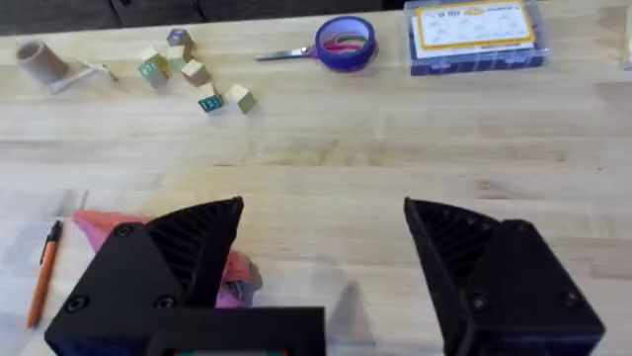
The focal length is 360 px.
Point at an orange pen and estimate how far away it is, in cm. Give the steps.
Location: (46, 261)
Edges: (31, 326), (57, 220)
Size in the image = √((57 - 31)² + (326 - 220)²) = 109 px
Real size ≈ 14.3 cm
Distance = focal length × real size / size in the image = 360 × 14.3 / 109 = 47.2 cm
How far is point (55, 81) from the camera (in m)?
0.69
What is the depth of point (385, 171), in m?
0.49
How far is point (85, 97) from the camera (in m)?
0.66
